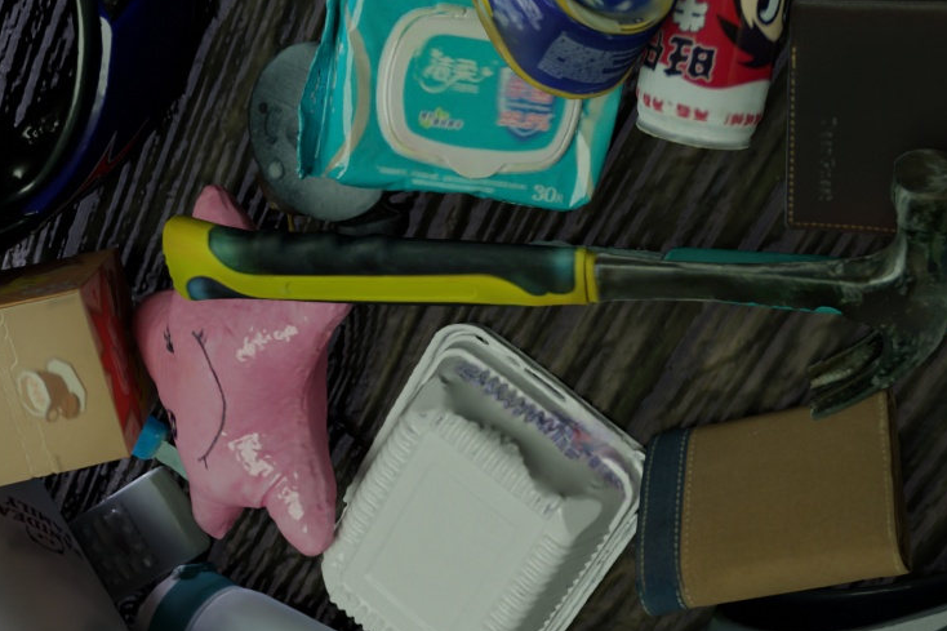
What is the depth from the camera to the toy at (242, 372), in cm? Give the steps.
Edges: (230, 196), (209, 535)
Real span across the view ~ 17.6 cm
Span in pixels = sqrt((230 - 209)**2 + (535 - 196)**2) = 340 px
Focal length ~ 1180 px
Depth = focal length * real span / span in pixels = 1180 * 17.6 / 340 = 61.1 cm
